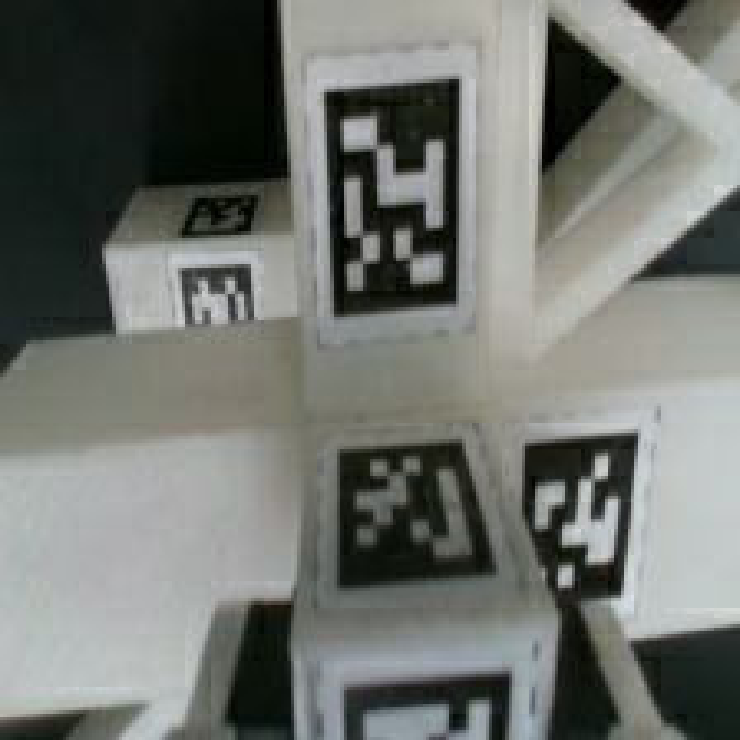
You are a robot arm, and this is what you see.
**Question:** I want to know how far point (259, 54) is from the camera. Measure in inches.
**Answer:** 6.5 in

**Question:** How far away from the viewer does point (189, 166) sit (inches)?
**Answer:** 6.7 in

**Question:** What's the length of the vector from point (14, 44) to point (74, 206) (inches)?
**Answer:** 1.2 in

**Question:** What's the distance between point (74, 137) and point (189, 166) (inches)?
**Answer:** 1.4 in

